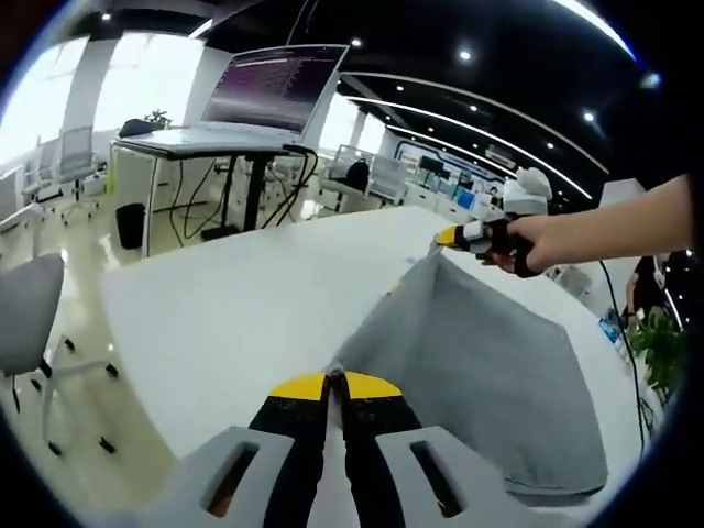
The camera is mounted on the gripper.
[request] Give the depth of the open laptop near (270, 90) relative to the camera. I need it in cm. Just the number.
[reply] 36.3
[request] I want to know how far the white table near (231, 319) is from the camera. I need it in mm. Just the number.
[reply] 159
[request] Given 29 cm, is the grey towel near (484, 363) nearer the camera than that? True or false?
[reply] True.
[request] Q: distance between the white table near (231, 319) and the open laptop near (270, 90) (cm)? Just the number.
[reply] 46.0
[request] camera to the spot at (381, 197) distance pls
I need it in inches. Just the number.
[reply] 109.0
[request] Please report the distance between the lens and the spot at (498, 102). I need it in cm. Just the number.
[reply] 243.1
